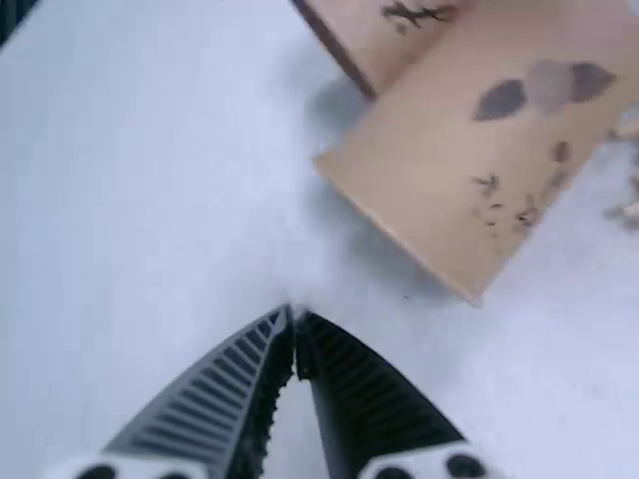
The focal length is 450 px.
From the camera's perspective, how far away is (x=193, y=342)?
0.775 feet

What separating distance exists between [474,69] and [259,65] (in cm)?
14.8

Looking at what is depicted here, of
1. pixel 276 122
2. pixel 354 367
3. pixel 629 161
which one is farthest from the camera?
pixel 276 122

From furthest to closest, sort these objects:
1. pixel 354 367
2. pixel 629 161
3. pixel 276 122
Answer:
pixel 276 122 > pixel 629 161 > pixel 354 367

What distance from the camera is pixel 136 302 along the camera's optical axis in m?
0.261

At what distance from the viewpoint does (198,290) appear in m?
0.239

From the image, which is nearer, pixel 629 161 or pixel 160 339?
pixel 629 161

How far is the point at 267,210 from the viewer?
22.4cm

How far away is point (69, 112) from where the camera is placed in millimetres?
323

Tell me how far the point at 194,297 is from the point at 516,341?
155mm

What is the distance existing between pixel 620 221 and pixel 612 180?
0.047 ft

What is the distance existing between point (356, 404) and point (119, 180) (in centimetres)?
23.8

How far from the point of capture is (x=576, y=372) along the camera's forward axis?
15.1cm

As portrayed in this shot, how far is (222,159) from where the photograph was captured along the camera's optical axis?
9.60 inches

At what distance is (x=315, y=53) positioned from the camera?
8.85 inches

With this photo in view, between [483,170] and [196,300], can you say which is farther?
[196,300]

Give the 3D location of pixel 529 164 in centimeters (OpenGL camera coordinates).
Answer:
(5.7, 1.8, -11.8)

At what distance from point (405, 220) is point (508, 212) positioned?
0.088 ft

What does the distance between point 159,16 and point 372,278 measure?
221mm

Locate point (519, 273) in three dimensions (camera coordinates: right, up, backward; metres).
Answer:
(0.076, -0.014, -0.164)

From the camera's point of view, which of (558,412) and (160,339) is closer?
(558,412)

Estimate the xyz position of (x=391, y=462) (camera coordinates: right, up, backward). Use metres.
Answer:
(0.014, -0.039, -0.078)

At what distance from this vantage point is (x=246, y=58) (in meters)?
0.247
